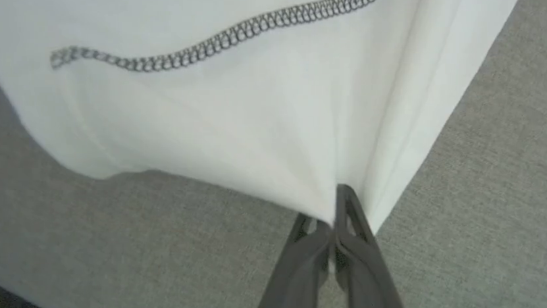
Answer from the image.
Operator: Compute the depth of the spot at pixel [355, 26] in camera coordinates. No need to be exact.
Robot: That's 13 cm.
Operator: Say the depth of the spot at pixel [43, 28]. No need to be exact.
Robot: Around 16 cm.
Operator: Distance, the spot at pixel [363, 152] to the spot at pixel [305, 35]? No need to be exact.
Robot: Roughly 6 cm in a straight line.
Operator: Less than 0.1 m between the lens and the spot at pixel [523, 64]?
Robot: No.
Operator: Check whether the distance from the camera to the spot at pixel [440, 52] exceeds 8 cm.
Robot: Yes.
